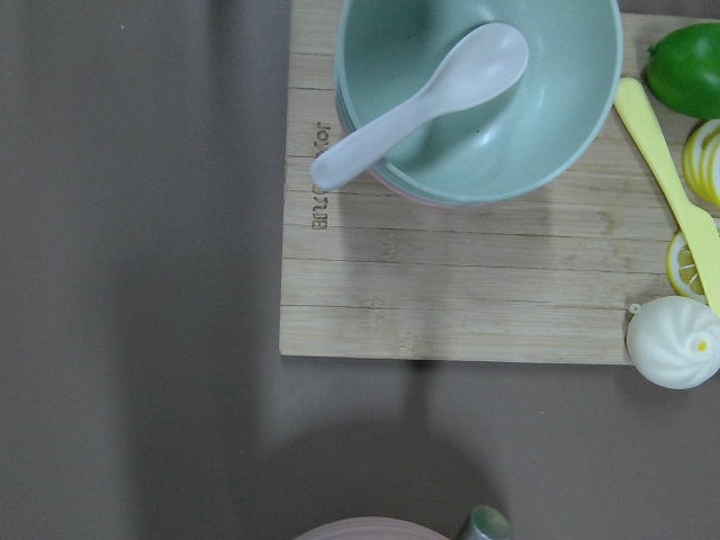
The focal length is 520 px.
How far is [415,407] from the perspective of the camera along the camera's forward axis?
35.6 centimetres

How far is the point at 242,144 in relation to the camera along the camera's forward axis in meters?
0.350

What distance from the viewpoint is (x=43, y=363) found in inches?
13.62

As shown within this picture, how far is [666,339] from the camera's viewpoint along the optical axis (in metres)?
0.327

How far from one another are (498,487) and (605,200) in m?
0.210

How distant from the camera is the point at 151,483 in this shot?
0.349 m

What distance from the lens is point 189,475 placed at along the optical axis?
1.149ft

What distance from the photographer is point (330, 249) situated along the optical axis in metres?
0.346

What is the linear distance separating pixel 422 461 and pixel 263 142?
24.3 cm

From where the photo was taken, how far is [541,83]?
0.941ft

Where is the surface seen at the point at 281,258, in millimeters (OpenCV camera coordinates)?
(-53, -7, 346)

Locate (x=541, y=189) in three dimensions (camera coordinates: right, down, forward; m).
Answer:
(0.122, -0.053, 0.353)

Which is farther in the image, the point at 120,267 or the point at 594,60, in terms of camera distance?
the point at 120,267

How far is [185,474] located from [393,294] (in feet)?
0.608

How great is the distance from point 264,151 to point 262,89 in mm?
42

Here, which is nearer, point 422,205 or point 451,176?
point 451,176

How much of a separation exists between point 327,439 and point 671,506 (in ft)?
0.806

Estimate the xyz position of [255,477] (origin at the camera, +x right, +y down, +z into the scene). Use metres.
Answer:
(-0.071, 0.142, 0.352)

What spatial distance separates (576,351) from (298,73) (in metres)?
0.264

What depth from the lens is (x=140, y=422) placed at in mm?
349
